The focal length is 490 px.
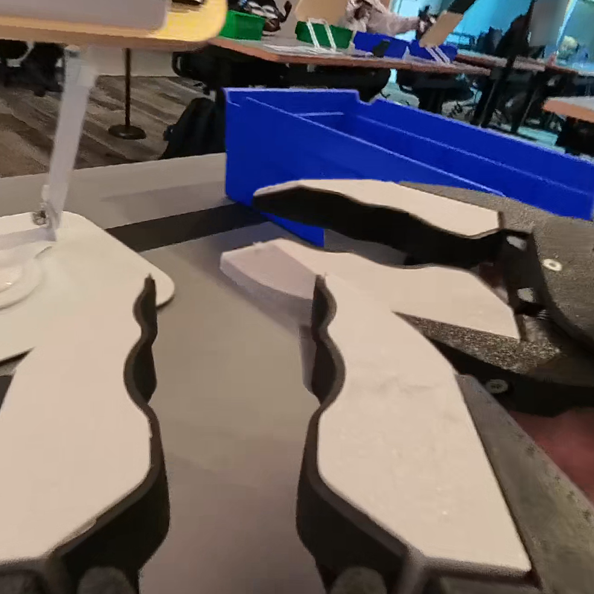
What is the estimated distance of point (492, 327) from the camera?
0.488 feet

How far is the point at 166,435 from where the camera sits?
226 millimetres

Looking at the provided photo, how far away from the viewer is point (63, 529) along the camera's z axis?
5.9cm

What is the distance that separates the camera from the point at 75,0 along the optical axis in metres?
0.22

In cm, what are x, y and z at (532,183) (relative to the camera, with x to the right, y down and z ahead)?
(21.7, -10.7, 50.5)

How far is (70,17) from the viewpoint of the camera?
0.23 meters

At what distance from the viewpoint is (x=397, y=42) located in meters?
3.23

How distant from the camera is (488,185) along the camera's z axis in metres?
0.53

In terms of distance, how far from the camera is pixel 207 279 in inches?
14.24

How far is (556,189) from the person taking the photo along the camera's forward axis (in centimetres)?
49.3

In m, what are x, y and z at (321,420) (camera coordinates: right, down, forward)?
(0.003, 0.021, 0.082)
